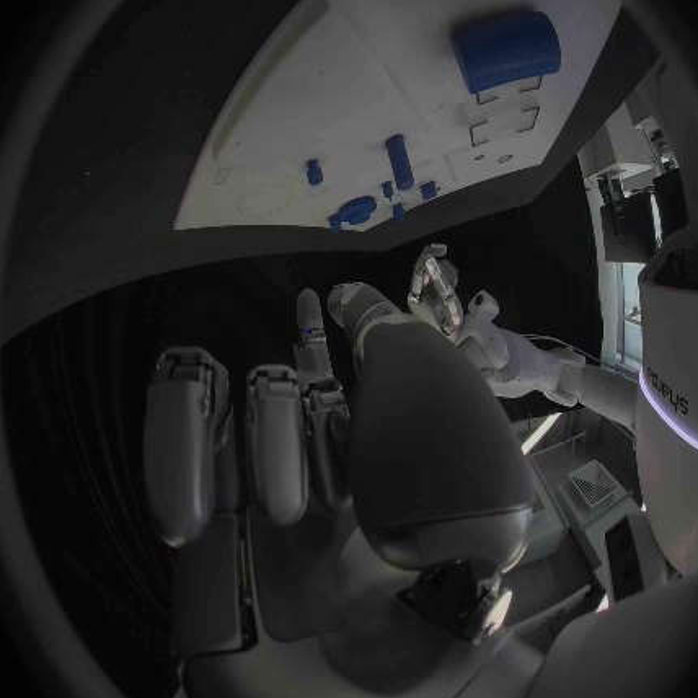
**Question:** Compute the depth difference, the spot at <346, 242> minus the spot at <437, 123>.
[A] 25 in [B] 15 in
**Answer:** B

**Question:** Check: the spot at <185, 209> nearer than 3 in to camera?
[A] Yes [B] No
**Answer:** B

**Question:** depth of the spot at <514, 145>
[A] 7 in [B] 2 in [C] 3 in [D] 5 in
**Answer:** A

